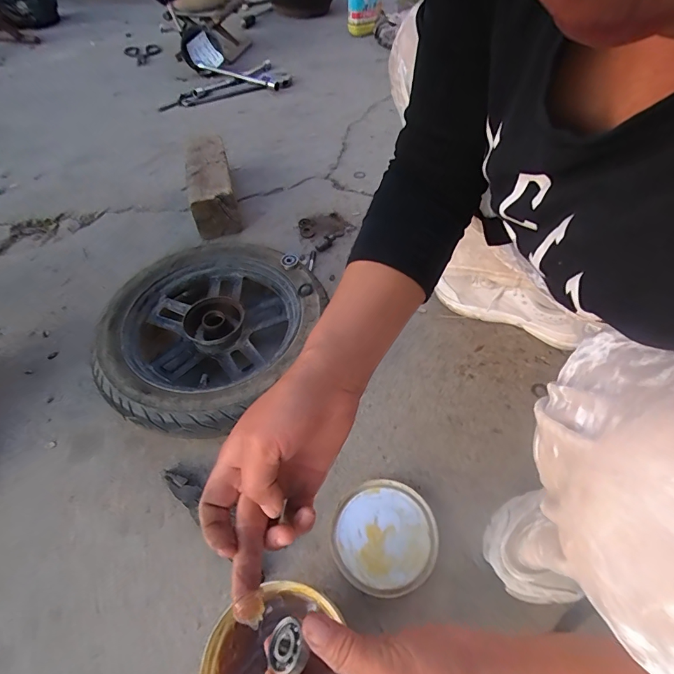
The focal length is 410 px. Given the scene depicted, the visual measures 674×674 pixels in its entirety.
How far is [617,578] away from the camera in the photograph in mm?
135

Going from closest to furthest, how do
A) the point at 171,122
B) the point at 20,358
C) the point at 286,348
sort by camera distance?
the point at 286,348 → the point at 20,358 → the point at 171,122

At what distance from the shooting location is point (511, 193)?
28.3 cm

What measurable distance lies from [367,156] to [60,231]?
0.73 metres

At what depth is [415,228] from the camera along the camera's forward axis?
1.161 ft

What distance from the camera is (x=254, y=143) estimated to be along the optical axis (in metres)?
1.10

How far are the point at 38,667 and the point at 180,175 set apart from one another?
100.4cm

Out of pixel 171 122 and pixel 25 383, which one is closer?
pixel 25 383

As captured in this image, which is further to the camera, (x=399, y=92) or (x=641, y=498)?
(x=399, y=92)

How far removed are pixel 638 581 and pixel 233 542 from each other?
8.36 inches

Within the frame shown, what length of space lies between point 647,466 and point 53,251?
100.7cm

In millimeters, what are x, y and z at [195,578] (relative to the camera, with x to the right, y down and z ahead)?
(-163, 277, 471)

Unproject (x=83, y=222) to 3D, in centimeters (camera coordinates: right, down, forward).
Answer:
(-55.4, -25.0, 89.6)

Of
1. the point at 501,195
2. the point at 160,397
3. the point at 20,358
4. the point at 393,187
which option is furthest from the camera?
the point at 20,358

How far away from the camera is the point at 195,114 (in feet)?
4.08

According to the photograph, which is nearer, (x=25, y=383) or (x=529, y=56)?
(x=529, y=56)

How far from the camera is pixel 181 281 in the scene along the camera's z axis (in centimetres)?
69.6

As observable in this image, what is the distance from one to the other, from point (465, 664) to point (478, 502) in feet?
0.97

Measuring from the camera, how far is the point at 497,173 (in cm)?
28.9

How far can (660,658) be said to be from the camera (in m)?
0.13

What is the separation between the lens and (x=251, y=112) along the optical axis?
123.7 centimetres

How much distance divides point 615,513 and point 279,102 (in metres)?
1.44

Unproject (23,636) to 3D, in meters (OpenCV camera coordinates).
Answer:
(-0.340, 0.325, 0.443)
